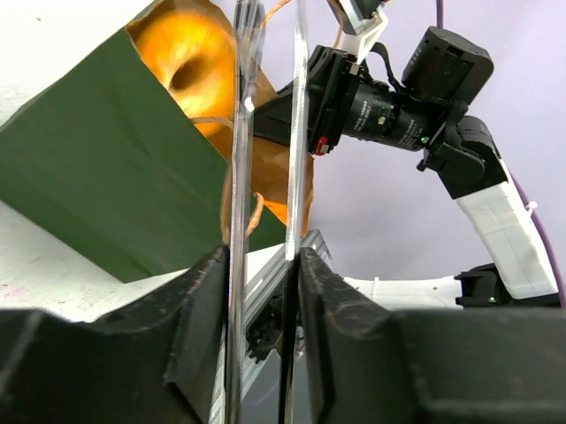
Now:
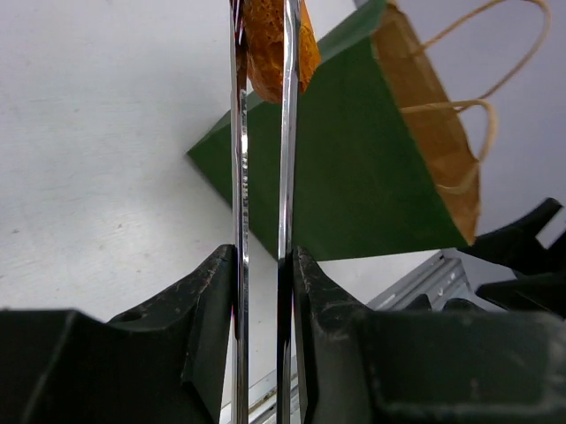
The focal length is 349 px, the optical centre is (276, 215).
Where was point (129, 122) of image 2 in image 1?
out of view
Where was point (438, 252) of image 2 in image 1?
hidden
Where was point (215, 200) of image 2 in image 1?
[25, 227]
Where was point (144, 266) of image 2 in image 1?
out of view
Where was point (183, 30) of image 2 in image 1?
out of view
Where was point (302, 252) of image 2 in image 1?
on the gripper
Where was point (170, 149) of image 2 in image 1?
out of view
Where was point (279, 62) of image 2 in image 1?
moved
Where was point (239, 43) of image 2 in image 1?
moved
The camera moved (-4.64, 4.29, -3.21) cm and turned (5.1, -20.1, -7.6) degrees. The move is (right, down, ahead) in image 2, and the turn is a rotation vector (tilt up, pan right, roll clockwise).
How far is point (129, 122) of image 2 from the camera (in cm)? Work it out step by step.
In image 1: out of view, so can't triangulate
Estimated depth ≈ 42.2 cm
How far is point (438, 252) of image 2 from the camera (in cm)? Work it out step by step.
In image 1: hidden, so can't triangulate
Estimated depth ≈ 81.6 cm
